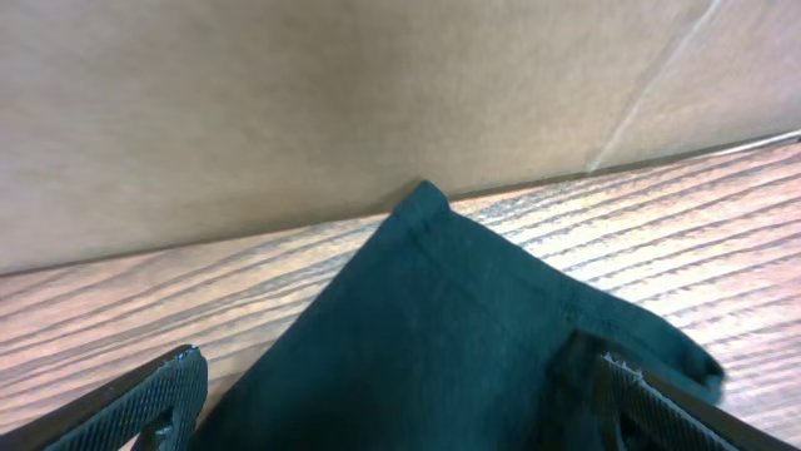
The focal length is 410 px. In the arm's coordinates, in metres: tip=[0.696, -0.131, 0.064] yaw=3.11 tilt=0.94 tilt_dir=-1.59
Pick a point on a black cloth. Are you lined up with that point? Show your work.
Black cloth: at (438, 351)
Going straight down, the gripper lands at: (401, 394)
Offset right in the image ≈ 0.014 m
Offset up in the image ≈ 0.015 m
Image right, in the arm's axes = (cos(yaw), sin(yaw)) = (cos(3.11), sin(3.11)) = (-1.000, 0.032)
Image up, in the arm's axes = (-sin(yaw), cos(yaw)) = (-0.032, -1.000)
Move = offset right × image right + offset up × image up = 0.014 × (-1.000, 0.032) + 0.015 × (-0.032, -1.000) = (-0.014, -0.015) m
New position = tip + move = (0.696, -0.131) + (-0.014, -0.015) = (0.682, -0.146) m
Length of the move = √((-0.014)² + (-0.015)²) = 0.021 m
Lined up (within 0.02 m)? 0.021 ≥ 0.02, so no
